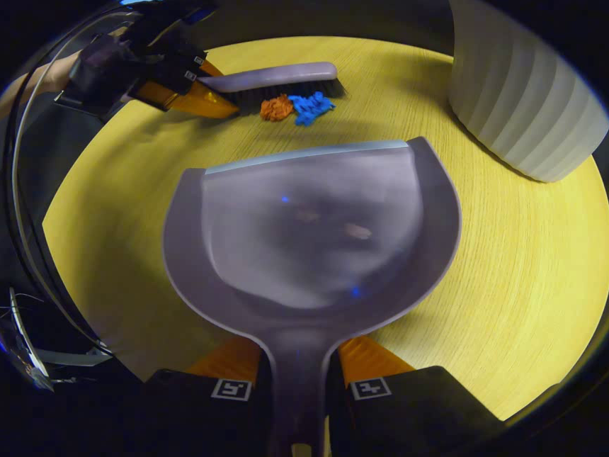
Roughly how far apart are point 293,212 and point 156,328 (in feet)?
0.563

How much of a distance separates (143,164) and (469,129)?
393mm

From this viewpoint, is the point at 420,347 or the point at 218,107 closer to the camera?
the point at 420,347

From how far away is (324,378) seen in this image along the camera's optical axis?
82mm

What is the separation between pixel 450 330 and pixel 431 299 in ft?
0.102

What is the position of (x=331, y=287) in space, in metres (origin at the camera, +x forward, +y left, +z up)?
(0.144, -0.018, -0.044)

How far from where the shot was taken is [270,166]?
0.578 ft

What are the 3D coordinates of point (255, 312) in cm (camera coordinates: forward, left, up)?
(13.9, 3.2, -6.3)

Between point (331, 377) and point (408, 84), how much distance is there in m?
0.331

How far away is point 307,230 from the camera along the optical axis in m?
0.159

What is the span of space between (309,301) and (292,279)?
2.1 centimetres

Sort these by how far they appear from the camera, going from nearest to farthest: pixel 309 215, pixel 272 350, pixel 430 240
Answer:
pixel 272 350, pixel 430 240, pixel 309 215

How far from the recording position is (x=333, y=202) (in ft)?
0.531

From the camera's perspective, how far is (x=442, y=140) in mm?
171

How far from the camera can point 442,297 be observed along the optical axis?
12.7cm

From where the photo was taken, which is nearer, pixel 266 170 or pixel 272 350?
pixel 272 350

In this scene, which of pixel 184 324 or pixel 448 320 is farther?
pixel 184 324

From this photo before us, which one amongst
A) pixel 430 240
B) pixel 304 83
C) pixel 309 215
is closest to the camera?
pixel 430 240

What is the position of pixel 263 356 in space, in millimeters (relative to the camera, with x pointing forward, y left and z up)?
(94, 19, -72)

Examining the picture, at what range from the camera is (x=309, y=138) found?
19.7cm

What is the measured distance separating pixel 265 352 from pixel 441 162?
0.170 m

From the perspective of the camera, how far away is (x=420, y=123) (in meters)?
0.183

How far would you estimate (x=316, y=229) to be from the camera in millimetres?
159
